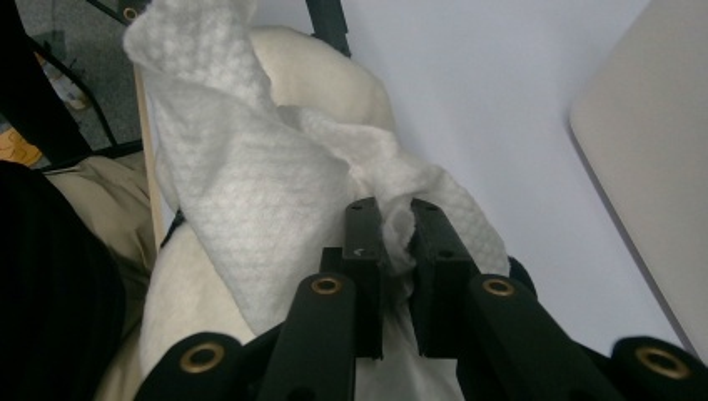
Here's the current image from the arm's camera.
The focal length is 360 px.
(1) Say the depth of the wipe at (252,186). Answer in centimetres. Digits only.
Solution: 9.9
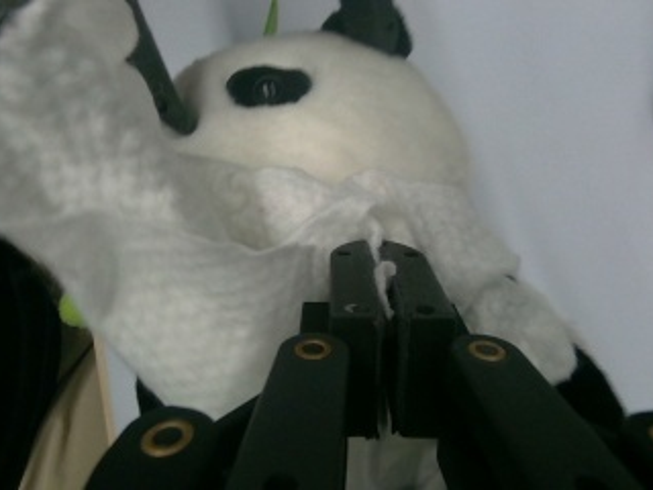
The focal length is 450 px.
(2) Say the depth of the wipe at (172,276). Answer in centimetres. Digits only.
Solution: 9.4
